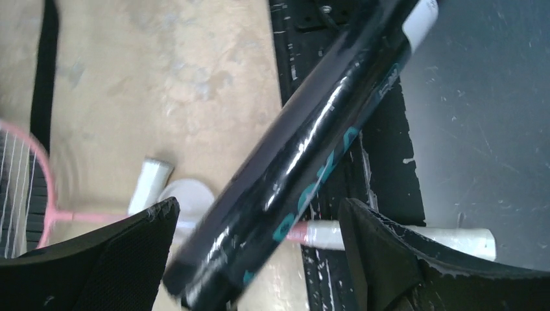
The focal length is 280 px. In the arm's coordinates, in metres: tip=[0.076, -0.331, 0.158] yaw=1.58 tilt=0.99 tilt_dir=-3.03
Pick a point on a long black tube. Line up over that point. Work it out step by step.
Long black tube: pixel (260, 204)
Going straight down, the gripper lands at: (280, 203)
Error right in the image ≈ -0.015 m
Error up in the image ≈ -0.001 m
Image right, in the arm's axes = (cos(yaw), sin(yaw)) = (cos(1.58), sin(1.58)) = (-0.009, 1.000)
Image up, in the arm's axes = (-sin(yaw), cos(yaw)) = (-1.000, -0.009)
Move = error right × image right + error up × image up = -0.015 × (-0.009, 1.000) + (-0.001) × (-1.000, -0.009) = (0.001, -0.015) m
Goal = tip + move = (0.076, -0.331) + (0.001, -0.015) = (0.077, -0.346) m
Length of the move = √(0.001² + (-0.015)²) = 0.015 m
Lined up before the move (within 0.02 m)? 0.015 < 0.02, so yes
